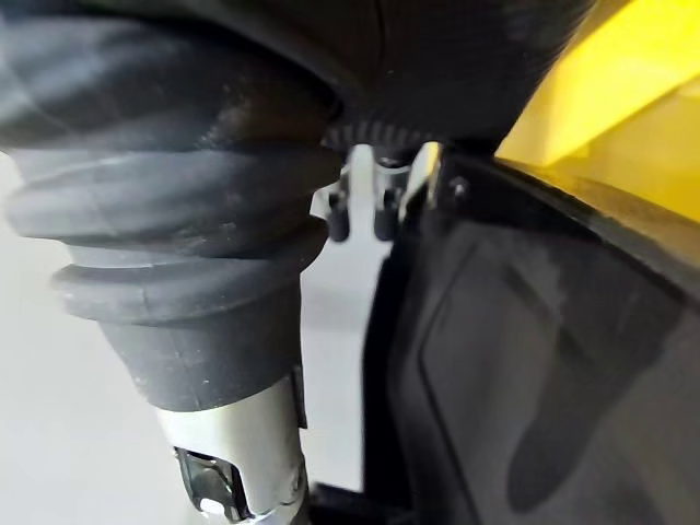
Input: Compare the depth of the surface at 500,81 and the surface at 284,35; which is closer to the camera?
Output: The surface at 284,35.
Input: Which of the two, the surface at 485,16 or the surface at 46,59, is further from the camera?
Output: The surface at 485,16.
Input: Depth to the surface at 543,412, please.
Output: 2.4 inches.
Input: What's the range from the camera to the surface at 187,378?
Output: 2.5 inches.
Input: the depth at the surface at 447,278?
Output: 4.9 inches.
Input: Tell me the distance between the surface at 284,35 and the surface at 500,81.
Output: 2.2 inches.
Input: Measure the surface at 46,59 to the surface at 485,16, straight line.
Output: 2.7 inches.
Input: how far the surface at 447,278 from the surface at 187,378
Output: 3.8 inches.
